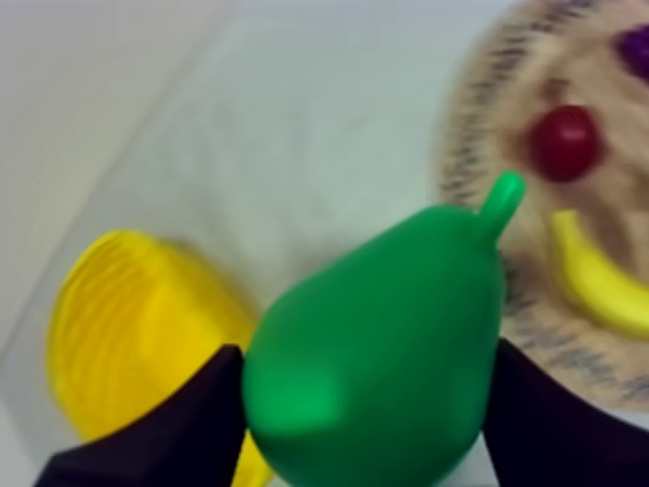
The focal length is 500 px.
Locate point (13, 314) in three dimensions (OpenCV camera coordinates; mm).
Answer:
(-439, 97, 601)

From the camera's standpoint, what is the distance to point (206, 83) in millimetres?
472

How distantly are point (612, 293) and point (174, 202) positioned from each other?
398 mm

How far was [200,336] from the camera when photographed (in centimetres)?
45.8

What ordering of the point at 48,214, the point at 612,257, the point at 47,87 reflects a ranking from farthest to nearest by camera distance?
the point at 48,214 > the point at 47,87 > the point at 612,257

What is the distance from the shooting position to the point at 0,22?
0.317 m

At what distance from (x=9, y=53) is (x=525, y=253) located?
449 millimetres

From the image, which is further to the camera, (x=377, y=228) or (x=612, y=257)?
(x=377, y=228)

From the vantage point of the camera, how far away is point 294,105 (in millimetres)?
429

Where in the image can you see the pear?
[377,339]

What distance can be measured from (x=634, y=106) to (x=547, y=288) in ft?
0.499

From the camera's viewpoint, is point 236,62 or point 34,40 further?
point 236,62

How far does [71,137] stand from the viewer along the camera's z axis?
467mm

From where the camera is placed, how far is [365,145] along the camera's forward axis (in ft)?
1.313

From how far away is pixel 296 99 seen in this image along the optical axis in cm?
42.8

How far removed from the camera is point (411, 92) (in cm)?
38.4

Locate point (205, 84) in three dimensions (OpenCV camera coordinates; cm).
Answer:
(-12.0, -15.8, 47.3)

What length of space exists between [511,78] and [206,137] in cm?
28.4
